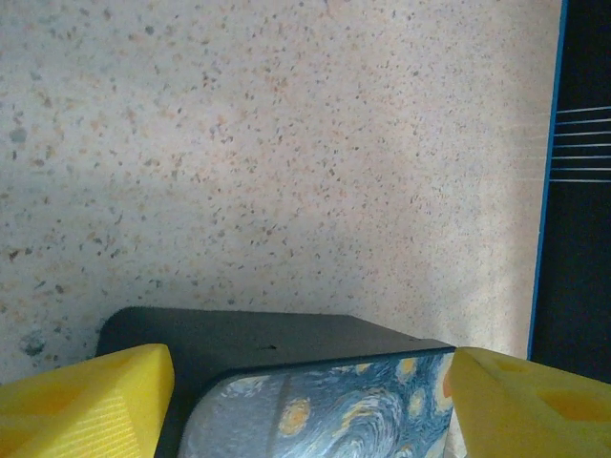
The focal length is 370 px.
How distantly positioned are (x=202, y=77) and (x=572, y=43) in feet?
2.207

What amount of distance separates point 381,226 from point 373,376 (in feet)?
0.467

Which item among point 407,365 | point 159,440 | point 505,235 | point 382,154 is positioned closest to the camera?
point 159,440

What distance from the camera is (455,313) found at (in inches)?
15.18

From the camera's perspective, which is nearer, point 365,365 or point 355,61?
point 365,365

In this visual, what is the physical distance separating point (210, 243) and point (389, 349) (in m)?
0.094

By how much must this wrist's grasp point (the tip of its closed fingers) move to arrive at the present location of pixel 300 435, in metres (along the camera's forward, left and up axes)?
(0.026, 0.003, -0.033)

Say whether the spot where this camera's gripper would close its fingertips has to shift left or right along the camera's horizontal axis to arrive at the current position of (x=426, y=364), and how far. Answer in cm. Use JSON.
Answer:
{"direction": "right", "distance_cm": 5.7}

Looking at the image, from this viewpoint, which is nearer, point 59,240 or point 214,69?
point 59,240

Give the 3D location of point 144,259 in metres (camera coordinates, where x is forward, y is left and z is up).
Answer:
(0.154, 0.067, -0.013)

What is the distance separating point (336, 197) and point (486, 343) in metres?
0.347

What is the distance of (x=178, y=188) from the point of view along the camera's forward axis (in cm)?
16.1

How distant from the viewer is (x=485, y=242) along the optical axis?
0.423m

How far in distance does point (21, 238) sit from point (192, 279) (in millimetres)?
67

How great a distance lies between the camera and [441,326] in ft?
1.197

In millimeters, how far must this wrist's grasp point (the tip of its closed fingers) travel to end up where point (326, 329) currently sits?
93

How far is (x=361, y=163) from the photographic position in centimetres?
24.8

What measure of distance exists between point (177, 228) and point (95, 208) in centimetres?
3.4

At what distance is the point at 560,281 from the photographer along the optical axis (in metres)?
0.621

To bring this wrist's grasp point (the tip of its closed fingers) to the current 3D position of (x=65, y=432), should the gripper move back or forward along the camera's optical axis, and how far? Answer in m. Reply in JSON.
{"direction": "back", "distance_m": 0.037}

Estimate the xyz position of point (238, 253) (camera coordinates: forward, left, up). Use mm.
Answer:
(187, 34, -12)

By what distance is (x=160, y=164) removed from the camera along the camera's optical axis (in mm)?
155

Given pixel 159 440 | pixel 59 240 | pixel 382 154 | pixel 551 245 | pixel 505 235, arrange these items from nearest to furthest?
pixel 159 440 < pixel 59 240 < pixel 382 154 < pixel 505 235 < pixel 551 245

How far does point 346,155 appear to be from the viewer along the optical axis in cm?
23.6

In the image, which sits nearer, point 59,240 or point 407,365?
point 59,240

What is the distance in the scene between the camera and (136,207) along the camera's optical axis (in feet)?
0.491

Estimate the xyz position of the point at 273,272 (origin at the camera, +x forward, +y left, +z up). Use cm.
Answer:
(20.5, 1.8, -2.4)
